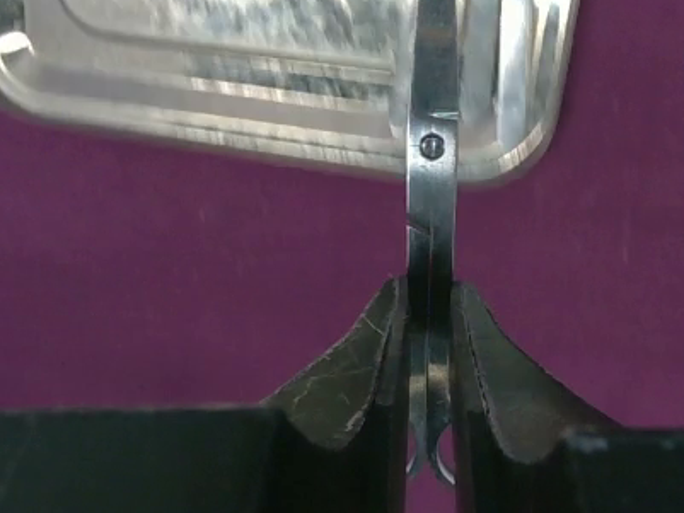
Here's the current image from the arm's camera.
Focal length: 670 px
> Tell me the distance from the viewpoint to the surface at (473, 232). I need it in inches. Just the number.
10.1
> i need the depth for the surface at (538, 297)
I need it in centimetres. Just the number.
25.7
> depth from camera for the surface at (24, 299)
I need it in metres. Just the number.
0.334
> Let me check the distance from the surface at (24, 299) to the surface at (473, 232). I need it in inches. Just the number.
8.4
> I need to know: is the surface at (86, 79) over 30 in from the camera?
no
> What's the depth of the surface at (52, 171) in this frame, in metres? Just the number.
0.304
